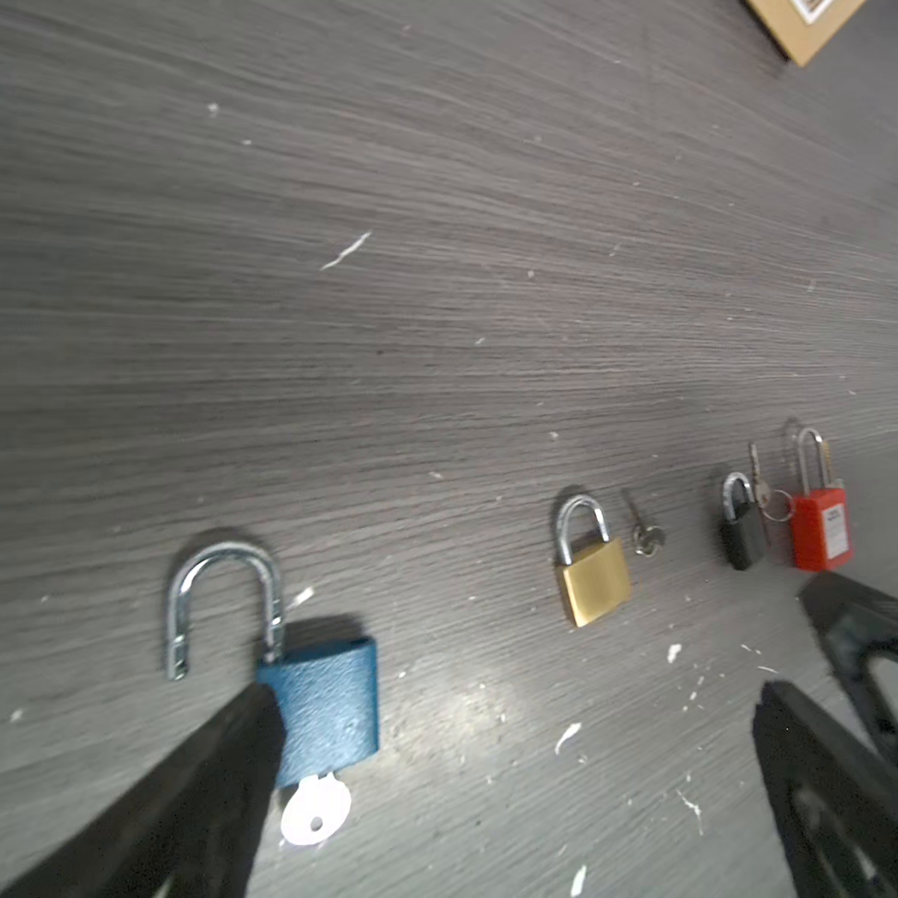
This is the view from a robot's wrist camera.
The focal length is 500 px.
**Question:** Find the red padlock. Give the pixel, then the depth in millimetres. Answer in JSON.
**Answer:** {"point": [824, 528], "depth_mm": 323}

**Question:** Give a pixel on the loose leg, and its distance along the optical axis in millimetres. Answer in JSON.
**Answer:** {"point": null, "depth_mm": null}

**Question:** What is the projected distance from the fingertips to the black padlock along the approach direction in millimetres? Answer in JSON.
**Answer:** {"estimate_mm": 171}

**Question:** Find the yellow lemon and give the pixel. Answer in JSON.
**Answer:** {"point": null}

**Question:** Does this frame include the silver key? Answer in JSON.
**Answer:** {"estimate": true}

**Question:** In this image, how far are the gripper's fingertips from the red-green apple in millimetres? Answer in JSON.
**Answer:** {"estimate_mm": null}

